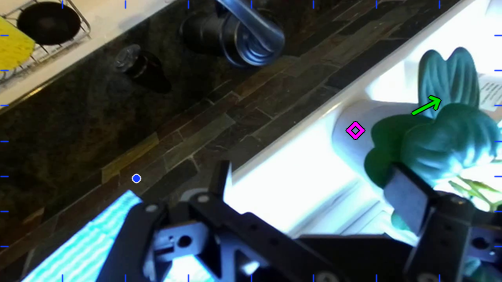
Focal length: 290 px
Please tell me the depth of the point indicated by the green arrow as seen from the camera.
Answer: 18 cm
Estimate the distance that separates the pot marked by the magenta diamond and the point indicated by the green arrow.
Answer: 6 cm
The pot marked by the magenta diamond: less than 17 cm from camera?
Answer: No
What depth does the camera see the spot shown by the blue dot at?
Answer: 37 cm
